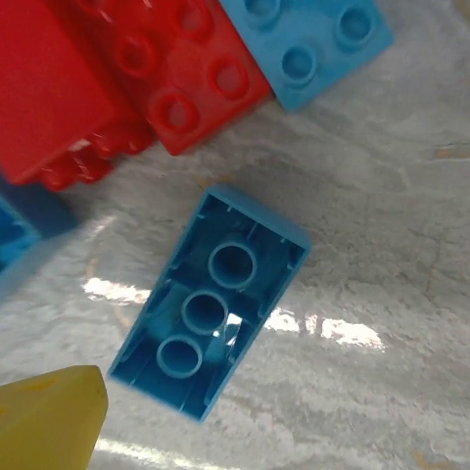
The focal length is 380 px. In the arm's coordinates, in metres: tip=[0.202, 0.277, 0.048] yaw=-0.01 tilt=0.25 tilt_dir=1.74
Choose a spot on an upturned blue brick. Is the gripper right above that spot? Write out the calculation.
Upturned blue brick: pixel (208, 314)
Spot straight below the gripper: (296, 317)
Gap right in the picture ≈ -0.025 m
Gap up in the picture ≈ 0.009 m
Picture right, in the arm's axes = (cos(yaw), sin(yaw)) = (cos(-0.01), sin(-0.01)) = (1.000, -0.010)
Picture up, in the arm's axes = (-sin(yaw), cos(yaw)) = (0.010, 1.000)
Move = gap right × picture right + gap up × picture up = -0.025 × (1.000, -0.010) + 0.009 × (0.010, 1.000) = (-0.025, 0.009) m
Goal = tip + move = (0.202, 0.277) + (-0.025, 0.009) = (0.177, 0.286) m
Distance to move = √((-0.025)² + 0.009²) = 0.027 m
Lined up (within 0.02 m)? 0.027 ≥ 0.02, so no
